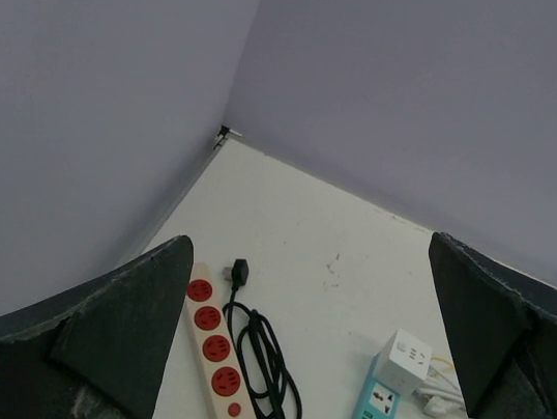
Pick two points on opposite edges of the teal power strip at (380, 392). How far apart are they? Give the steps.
True size: about 5.6 cm
Edge pixels: (363, 386), (400, 399)
Size in the image = sqrt((400 - 363)^2 + (399 - 386)^2) = 39 px
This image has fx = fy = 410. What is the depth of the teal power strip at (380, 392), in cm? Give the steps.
Distance = focal length * true size / size in the image = 410 * 5.6 / 39 = 58.9 cm
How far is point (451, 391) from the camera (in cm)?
66.2
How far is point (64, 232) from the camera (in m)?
0.446
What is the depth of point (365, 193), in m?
0.989
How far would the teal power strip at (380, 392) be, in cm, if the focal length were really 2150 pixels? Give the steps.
Distance = focal length * true size / size in the image = 2150 * 5.6 / 39 = 308.7 cm
